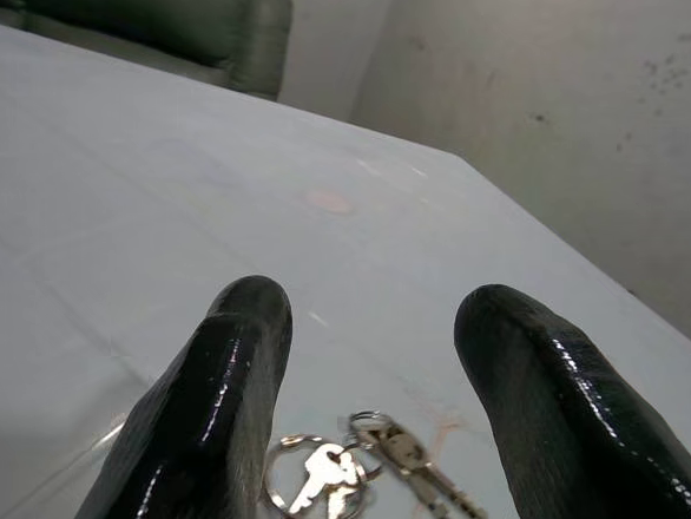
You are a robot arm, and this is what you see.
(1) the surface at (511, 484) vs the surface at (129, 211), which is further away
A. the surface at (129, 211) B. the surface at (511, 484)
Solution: A
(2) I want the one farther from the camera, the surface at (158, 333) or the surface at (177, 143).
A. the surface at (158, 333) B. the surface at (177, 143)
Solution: B
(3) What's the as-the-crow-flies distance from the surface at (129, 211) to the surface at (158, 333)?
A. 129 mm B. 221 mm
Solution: A
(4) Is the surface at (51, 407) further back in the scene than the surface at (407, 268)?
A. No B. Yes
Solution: A
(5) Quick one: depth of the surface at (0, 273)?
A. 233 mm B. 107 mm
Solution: A
